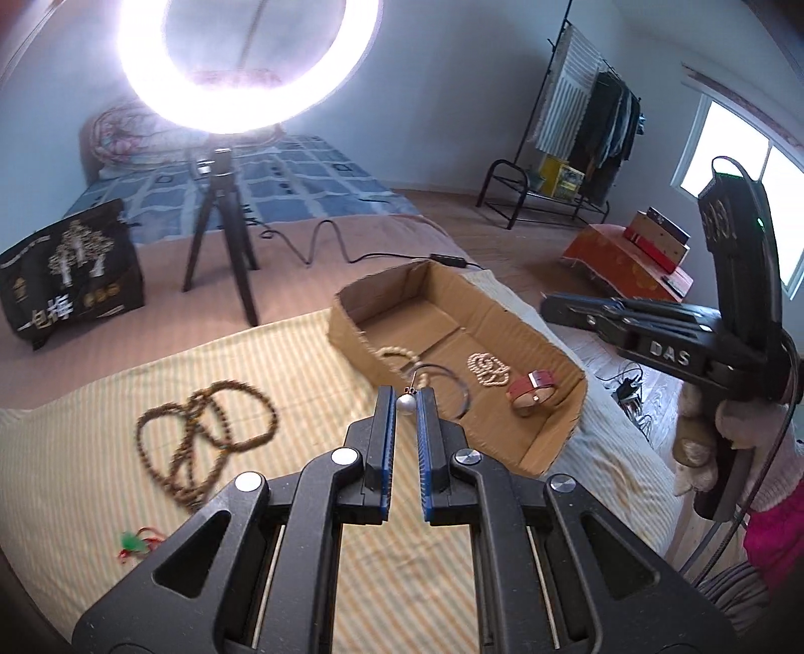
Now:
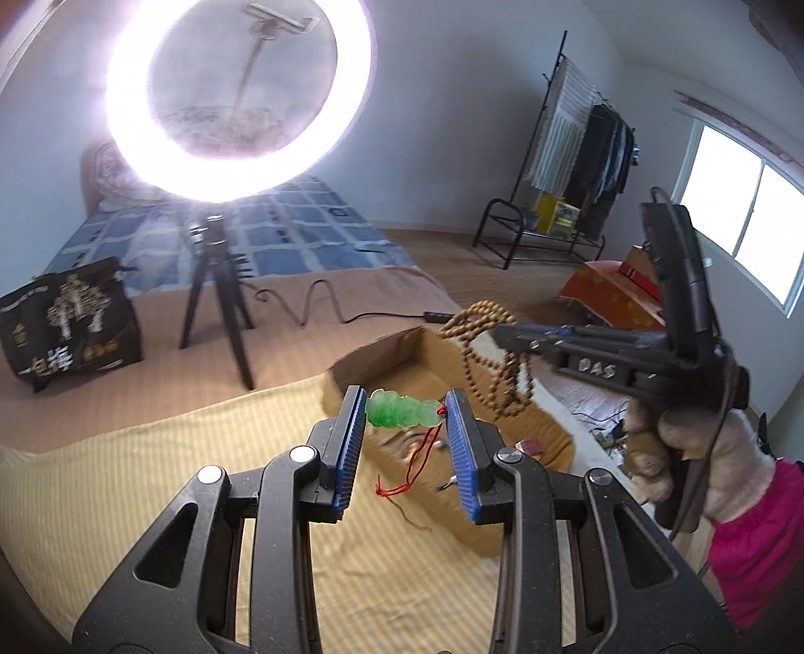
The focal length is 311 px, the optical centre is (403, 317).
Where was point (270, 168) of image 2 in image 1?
[279, 100]
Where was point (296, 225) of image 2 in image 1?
[299, 178]
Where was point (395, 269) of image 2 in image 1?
[400, 216]
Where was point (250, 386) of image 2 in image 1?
[254, 322]
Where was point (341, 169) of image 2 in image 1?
[343, 127]
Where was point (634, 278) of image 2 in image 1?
[638, 243]
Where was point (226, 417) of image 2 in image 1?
[229, 352]
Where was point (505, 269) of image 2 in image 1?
[509, 229]
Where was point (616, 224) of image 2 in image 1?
[620, 191]
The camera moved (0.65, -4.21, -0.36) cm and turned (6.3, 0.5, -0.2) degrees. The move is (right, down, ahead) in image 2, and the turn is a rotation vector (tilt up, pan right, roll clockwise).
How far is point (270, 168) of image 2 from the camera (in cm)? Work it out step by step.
Same point in image 1: (279, 100)
Lens distortion: too large to triangulate
Depth: about 25.5 cm
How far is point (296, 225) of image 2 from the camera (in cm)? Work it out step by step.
Same point in image 1: (299, 178)
Lens distortion: too large to triangulate
Depth: about 81.1 cm
